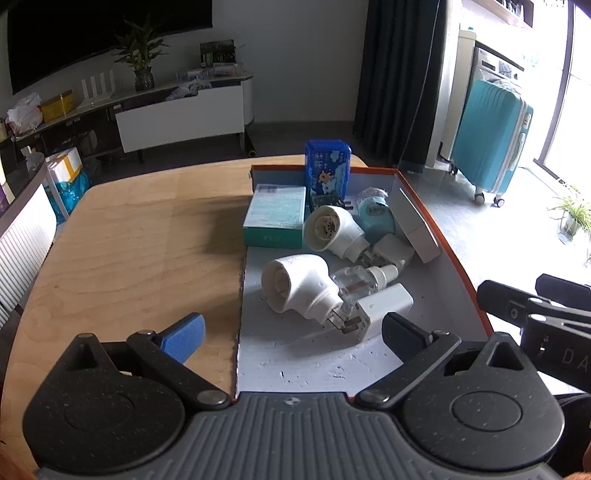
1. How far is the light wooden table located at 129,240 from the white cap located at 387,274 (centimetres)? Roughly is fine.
approx. 33cm
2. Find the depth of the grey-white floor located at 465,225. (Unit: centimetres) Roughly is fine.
approx. 103cm
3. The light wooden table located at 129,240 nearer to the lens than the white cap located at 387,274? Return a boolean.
false
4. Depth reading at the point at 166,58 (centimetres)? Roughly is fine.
approx. 110cm
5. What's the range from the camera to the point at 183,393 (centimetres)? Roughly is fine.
approx. 6cm
